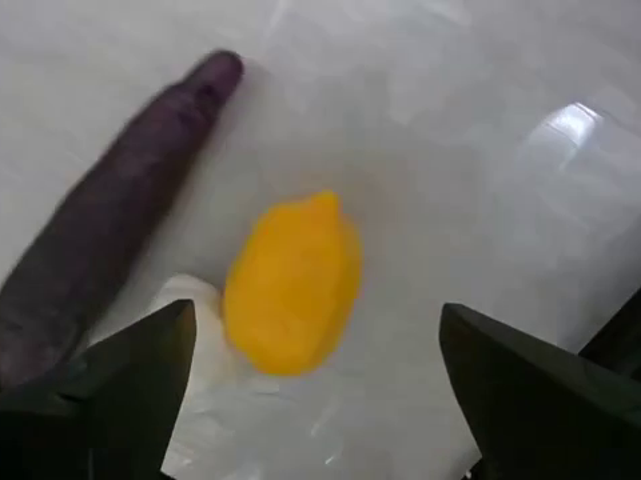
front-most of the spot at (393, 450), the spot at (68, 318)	the spot at (68, 318)
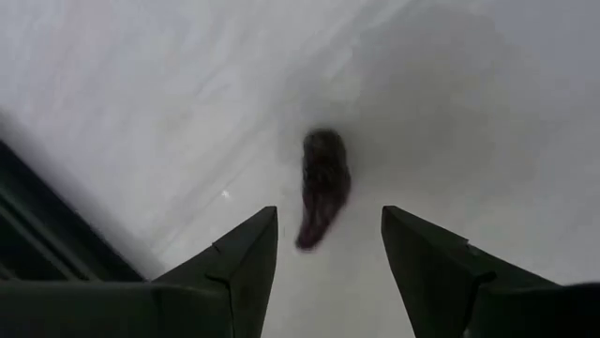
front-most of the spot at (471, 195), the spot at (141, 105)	the spot at (471, 195)
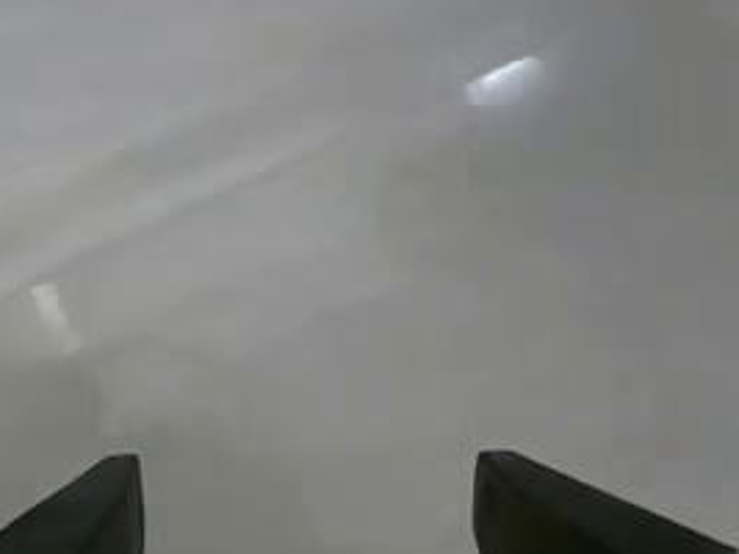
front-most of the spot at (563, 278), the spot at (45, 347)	the spot at (45, 347)
